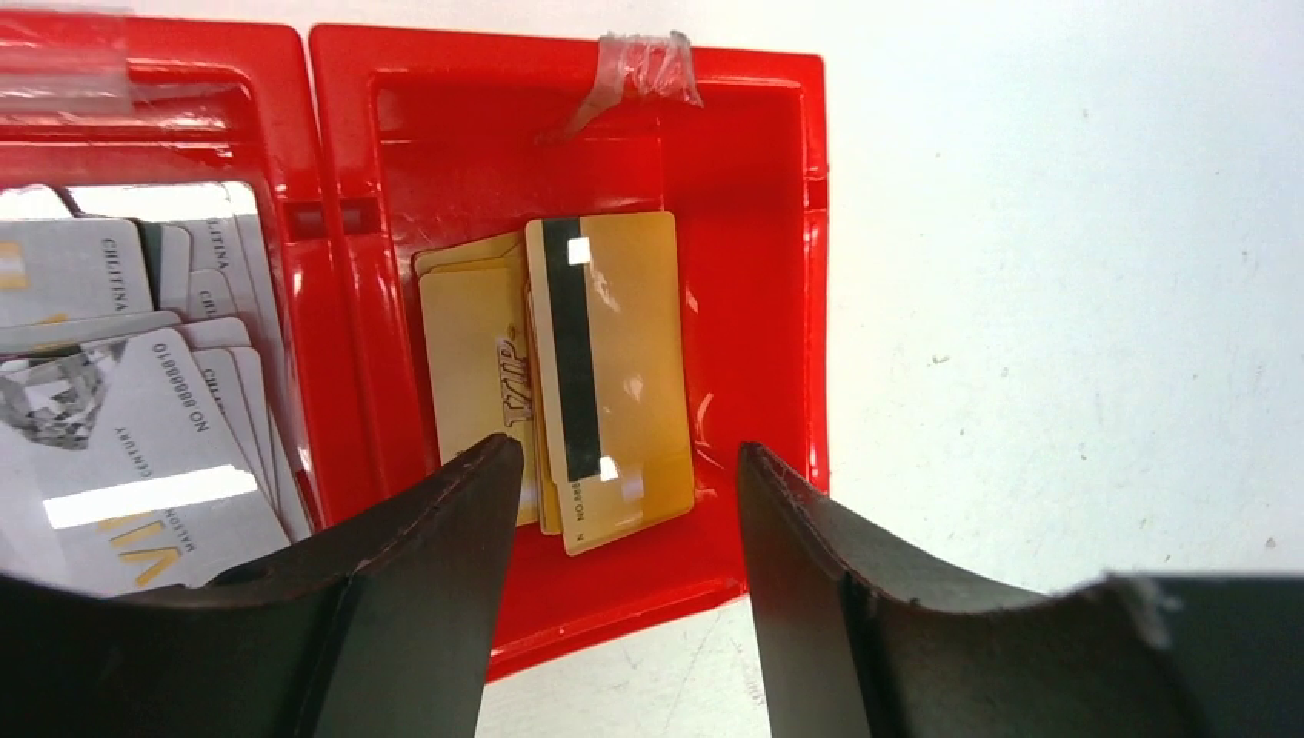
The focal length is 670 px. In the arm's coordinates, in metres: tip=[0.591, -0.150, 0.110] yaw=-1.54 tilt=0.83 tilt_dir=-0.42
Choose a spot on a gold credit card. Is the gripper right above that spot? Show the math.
Gold credit card: at (605, 260)
Spot straight below the gripper: (540, 399)
Gap right in the picture ≈ 0.023 m
Gap up in the picture ≈ 0.043 m
Picture right, in the arm's axes = (cos(yaw), sin(yaw)) = (cos(-1.54), sin(-1.54)) = (0.031, -1.000)
Picture up, in the arm's axes = (-sin(yaw), cos(yaw)) = (1.000, 0.031)
Move = gap right × picture right + gap up × picture up = 0.023 × (0.031, -1.000) + 0.043 × (1.000, 0.031) = (0.044, -0.022) m
Goal = tip + move = (0.591, -0.150) + (0.044, -0.022) = (0.635, -0.172) m
Length of the move = √(0.044² + (-0.022)²) = 0.049 m
Lined up (within 0.02 m)? 0.049 ≥ 0.02, so no
